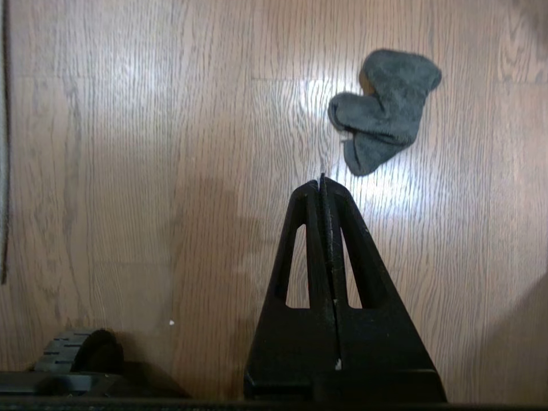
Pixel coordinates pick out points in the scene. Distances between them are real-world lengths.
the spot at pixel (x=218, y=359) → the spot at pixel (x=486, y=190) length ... 51 cm
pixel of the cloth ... (x=383, y=108)
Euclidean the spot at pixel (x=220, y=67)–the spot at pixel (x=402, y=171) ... 33 cm
